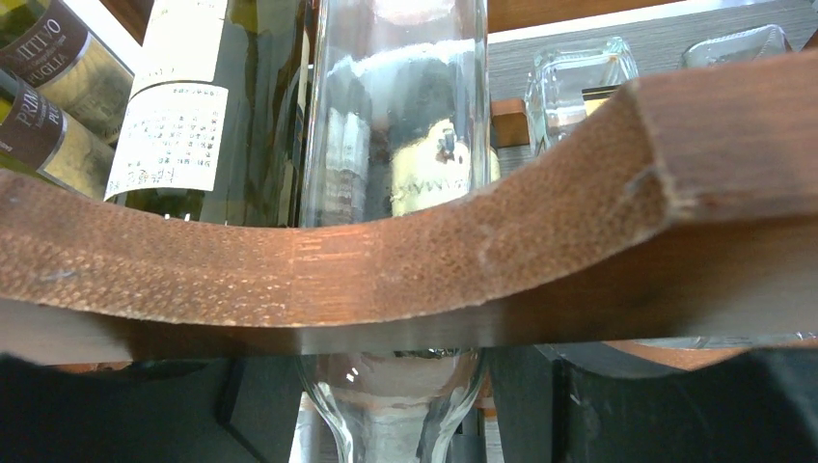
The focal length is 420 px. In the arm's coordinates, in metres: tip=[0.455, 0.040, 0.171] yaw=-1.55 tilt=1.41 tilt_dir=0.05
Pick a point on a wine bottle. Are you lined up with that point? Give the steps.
Wine bottle: at (52, 149)
Spot straight below the gripper: (395, 287)
Error right in the image ≈ -0.201 m
Error up in the image ≈ 0.103 m
Image right, in the arm's axes = (cos(yaw), sin(yaw)) = (cos(-1.55), sin(-1.55)) = (0.021, -1.000)
Image up, in the arm's axes = (-sin(yaw), cos(yaw)) = (1.000, 0.021)
Move = error right * image right + error up * image up = -0.201 * (0.021, -1.000) + 0.103 * (1.000, 0.021) = (0.099, 0.203) m
Target = tip + move = (0.455, 0.040) + (0.099, 0.203) = (0.554, 0.243) m
Length of the move = sqrt(0.099^2 + 0.203^2) = 0.226 m
Lined up (within 0.02 m)? 0.226 >= 0.02, so no
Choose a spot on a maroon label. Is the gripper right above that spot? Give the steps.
Maroon label: at (46, 48)
Spot straight below the gripper: (395, 287)
Error right in the image ≈ -0.218 m
Error up in the image ≈ 0.171 m
Image right, in the arm's axes = (cos(yaw), sin(yaw)) = (cos(-1.55), sin(-1.55)) = (0.021, -1.000)
Image up, in the arm's axes = (-sin(yaw), cos(yaw)) = (1.000, 0.021)
Move = error right * image right + error up * image up = -0.218 * (0.021, -1.000) + 0.171 * (1.000, 0.021) = (0.166, 0.222) m
Target = tip + move = (0.455, 0.040) + (0.166, 0.222) = (0.621, 0.262) m
Length of the move = sqrt(0.166^2 + 0.222^2) = 0.277 m
Lined up (within 0.02 m)? 0.277 >= 0.02, so no
